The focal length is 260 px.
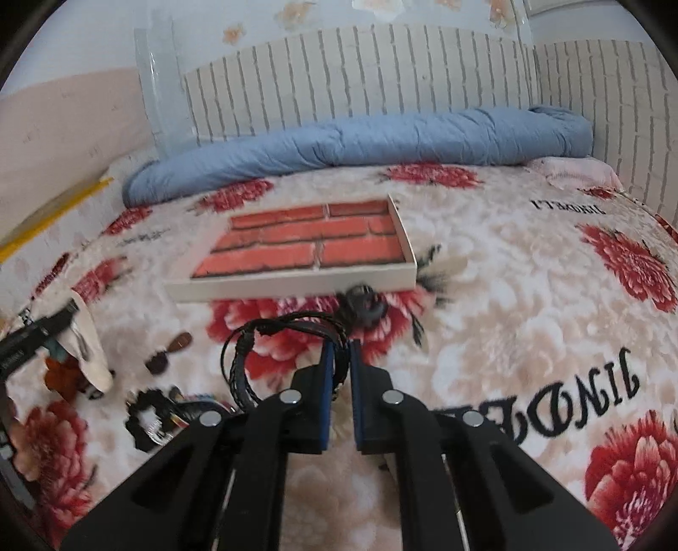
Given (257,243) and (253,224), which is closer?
(257,243)

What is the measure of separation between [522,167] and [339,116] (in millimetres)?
832

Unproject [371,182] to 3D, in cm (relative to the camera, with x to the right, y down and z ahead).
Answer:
(8.2, -24.5, 63.5)

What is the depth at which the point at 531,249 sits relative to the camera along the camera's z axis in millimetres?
317

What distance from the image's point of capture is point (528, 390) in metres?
0.164

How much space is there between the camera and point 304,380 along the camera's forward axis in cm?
9.3

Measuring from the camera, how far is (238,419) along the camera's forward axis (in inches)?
2.63

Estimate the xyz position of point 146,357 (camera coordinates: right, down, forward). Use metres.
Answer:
(-0.237, 0.097, 0.246)

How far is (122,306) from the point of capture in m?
0.326

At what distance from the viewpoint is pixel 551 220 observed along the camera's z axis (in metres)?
0.384

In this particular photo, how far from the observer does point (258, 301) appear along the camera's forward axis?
310 millimetres

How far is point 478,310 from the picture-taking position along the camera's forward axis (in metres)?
0.251

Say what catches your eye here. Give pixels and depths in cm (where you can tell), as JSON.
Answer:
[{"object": "black braided cord bracelet", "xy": [271, 339]}, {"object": "black bead bracelet", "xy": [146, 417]}, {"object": "brown pendant", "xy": [177, 339], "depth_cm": 26.3}]

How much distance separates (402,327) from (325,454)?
0.146 m

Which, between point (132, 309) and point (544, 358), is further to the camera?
point (132, 309)

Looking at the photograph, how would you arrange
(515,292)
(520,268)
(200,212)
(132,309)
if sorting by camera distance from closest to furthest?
(515,292) → (520,268) → (132,309) → (200,212)

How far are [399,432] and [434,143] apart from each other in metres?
0.845

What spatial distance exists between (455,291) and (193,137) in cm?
146.6
